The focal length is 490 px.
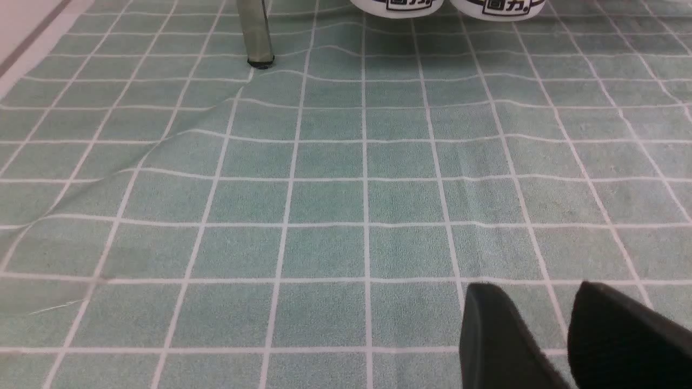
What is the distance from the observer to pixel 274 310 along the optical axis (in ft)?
0.829

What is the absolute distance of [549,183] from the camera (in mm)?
315

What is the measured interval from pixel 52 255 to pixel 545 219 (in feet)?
0.942

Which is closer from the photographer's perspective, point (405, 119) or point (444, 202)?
point (444, 202)

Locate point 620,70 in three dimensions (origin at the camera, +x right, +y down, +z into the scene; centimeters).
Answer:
(22.2, -10.6, 40.1)

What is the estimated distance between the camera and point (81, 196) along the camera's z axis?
0.305 meters

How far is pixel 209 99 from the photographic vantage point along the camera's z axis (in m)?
0.384

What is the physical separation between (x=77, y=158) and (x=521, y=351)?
33.6cm

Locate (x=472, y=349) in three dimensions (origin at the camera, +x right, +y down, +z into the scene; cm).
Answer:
(2.5, 3.1, 10.1)

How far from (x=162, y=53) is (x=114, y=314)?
26.5 centimetres

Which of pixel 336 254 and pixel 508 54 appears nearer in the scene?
pixel 336 254

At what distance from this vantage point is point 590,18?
0.461 meters

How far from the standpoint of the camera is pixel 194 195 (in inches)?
12.20

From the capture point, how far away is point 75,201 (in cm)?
30.2

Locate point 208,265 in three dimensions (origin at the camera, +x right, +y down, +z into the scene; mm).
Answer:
(-78, 36, 273)

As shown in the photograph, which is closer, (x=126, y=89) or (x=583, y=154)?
(x=583, y=154)

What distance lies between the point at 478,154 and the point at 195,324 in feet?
0.690

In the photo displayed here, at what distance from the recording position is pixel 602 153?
0.334 metres

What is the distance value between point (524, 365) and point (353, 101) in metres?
0.313

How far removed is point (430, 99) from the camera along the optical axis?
379 mm

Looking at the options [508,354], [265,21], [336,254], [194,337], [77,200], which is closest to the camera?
[508,354]

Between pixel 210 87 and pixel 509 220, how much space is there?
0.254 m

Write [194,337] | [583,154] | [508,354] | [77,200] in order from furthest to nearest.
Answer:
[583,154] > [77,200] > [194,337] > [508,354]
